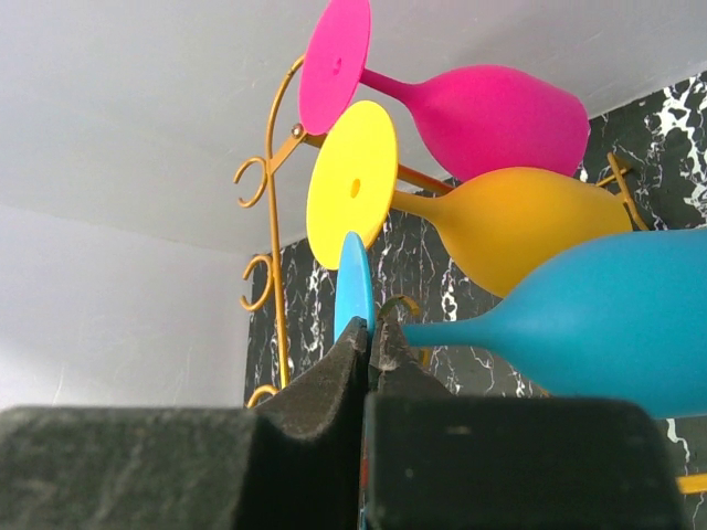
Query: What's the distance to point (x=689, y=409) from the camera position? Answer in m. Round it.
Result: about 0.16 m
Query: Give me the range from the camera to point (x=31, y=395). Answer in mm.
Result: about 830 mm
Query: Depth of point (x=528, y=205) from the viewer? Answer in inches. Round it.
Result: about 9 in
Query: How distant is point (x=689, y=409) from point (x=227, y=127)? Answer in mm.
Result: about 573 mm
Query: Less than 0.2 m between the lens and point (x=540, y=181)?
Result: no
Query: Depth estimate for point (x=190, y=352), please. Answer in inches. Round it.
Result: about 39 in
